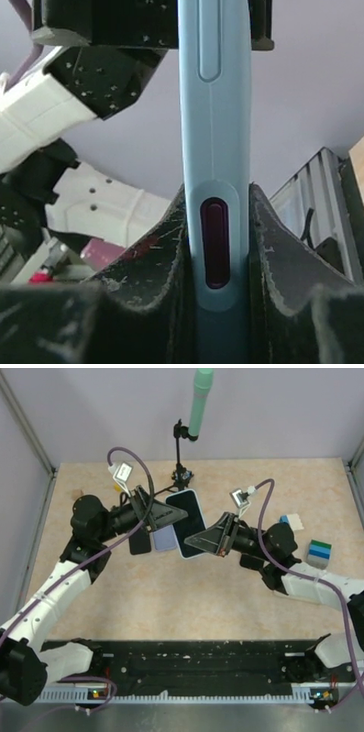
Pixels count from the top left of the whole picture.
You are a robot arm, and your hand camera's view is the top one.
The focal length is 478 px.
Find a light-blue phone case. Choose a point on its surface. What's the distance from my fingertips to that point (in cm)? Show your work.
Where the fingertips would meet: at (227, 190), depth ≈ 14.9 cm
Light-blue phone case: at (214, 123), depth ≈ 8.5 cm
Ahead = object depth - fingertip depth = 8.5 - 14.9 = -6.4 cm
Right of the fingertips ≈ -0.1 cm
Down from the fingertips ≈ -2.1 cm
Total distance = √(ahead² + right² + down²) = √((-6.4)² + (-0.1)² + (-2.1)²) = 6.7 cm
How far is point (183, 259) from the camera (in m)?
0.09
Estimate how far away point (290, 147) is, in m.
0.80
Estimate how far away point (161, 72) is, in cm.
74.4
